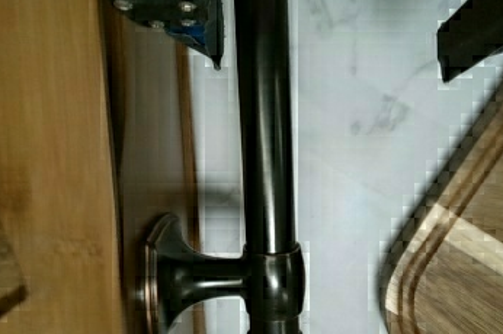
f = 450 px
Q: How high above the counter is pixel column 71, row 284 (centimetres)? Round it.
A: 13
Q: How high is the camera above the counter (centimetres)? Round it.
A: 26
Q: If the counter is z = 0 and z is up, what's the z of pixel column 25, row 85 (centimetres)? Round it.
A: 13
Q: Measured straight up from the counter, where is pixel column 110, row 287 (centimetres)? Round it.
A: 13
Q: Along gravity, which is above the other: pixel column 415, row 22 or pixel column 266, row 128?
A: pixel column 266, row 128
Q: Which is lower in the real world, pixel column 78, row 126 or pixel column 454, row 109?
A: pixel column 454, row 109
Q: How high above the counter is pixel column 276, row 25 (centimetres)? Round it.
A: 8
